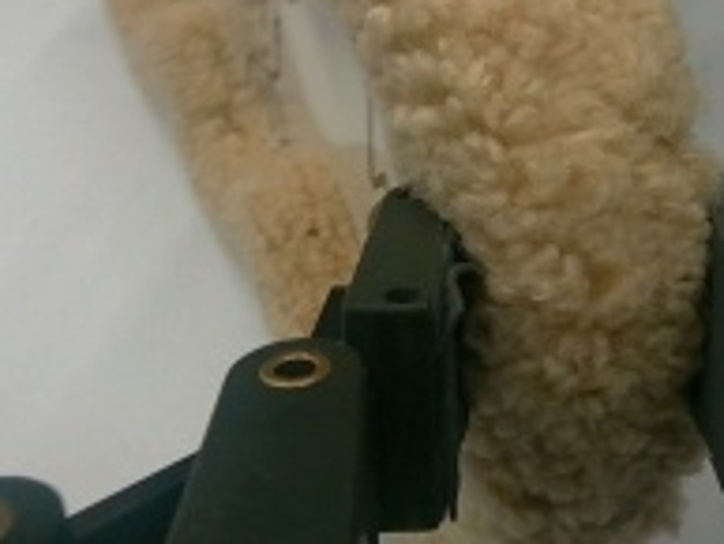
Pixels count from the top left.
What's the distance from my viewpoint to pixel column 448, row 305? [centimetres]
9.0

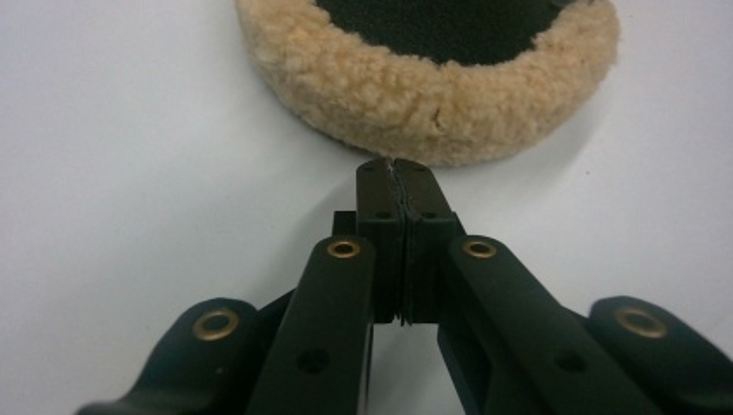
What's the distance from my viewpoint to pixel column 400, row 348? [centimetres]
9.7

